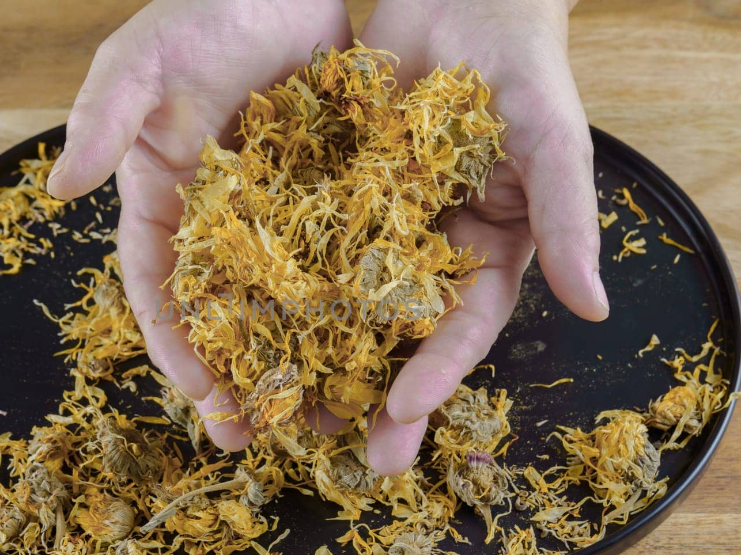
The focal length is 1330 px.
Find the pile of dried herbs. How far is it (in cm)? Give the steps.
Location: (329, 232)
Opposite edges: (224, 417), (437, 69)
Span in pixels = √((437 - 224)² + (417 - 69)²) = 408 px
Physical span ≈ 13.0 cm
Depth = focal length · physical span / span in pixels = 1330 · 13.0 / 408 = 42.4 cm
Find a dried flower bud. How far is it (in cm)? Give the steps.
Location: (479, 483)
Opposite edges: (465, 455), (493, 533)
Span in pixels = √((493 - 465)² + (533 - 455)²) = 83 px
Physical span ≈ 2.7 cm
Depth = focal length · physical span / span in pixels = 1330 · 2.7 / 83 = 43.3 cm
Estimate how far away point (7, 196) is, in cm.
52.5
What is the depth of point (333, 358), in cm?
41.7
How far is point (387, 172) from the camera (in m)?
0.423
